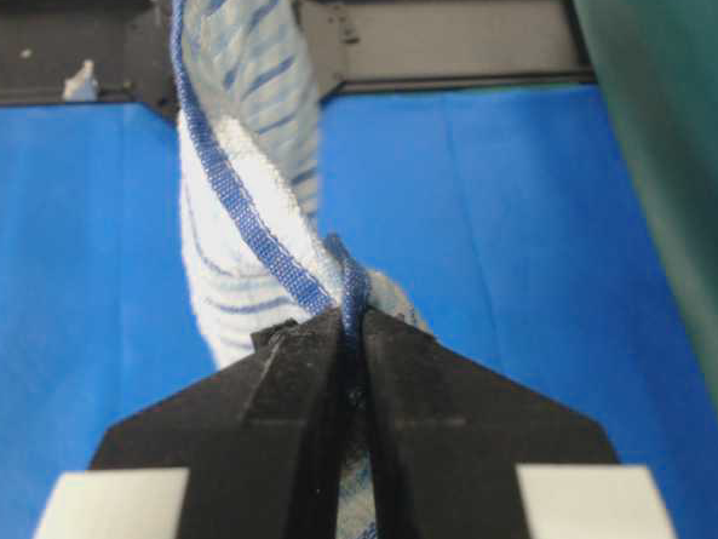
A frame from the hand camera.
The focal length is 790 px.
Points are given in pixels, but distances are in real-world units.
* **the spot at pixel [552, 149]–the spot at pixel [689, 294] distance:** 16.3 centimeters
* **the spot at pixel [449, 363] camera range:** 11.0 centimeters
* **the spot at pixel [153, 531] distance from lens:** 7.6 centimeters
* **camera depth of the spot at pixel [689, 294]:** 58.2 centimeters
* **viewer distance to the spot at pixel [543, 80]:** 69.1 centimeters
